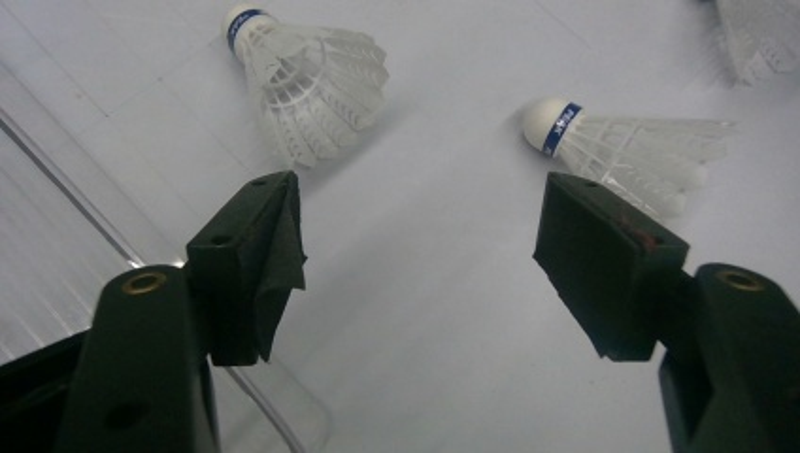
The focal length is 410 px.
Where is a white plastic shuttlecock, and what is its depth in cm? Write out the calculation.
Position in the image: (640, 155)
Endpoints: (536, 148), (706, 172)
Size in the image = sqrt((706 - 536)^2 + (172 - 148)^2) = 172 px
Physical size ≈ 6.9 cm
Distance = focal length * physical size / size in the image = 410 * 6.9 / 172 = 16.4 cm
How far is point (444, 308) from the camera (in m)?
0.184
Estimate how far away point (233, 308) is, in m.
0.077
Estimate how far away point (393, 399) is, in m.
0.172
